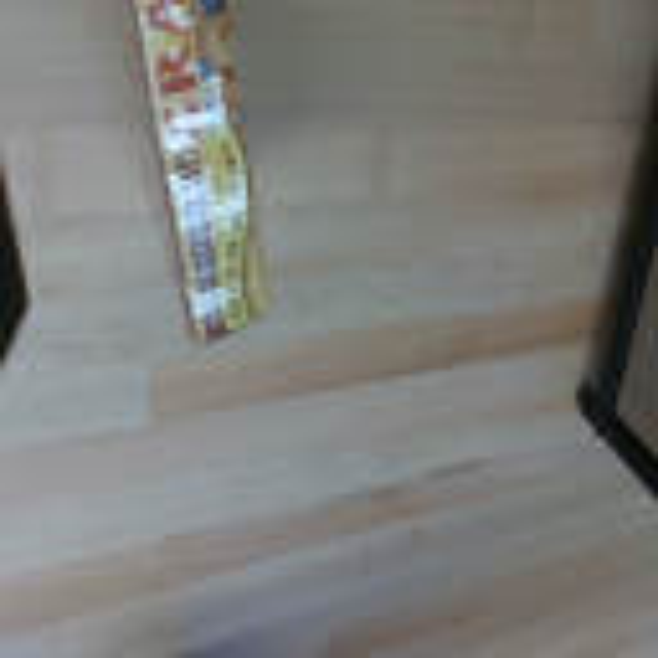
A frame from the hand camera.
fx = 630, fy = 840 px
I'd like the distance from the camera to pixel 485,511. No need to be exact.
Close to 59cm.
Need to know the nearer one: pixel 33,89 or pixel 311,218.
Pixel 33,89 is closer to the camera.
depth from camera for pixel 208,521
No need to be exact.
Somewhere near 47cm.
Work out how far pixel 526,357 is from the camera's viewpoint. No need to be exact.
55cm from the camera.
Of pixel 23,516 and pixel 629,228, which one is farther from the camera?
Pixel 629,228 is the farther one.
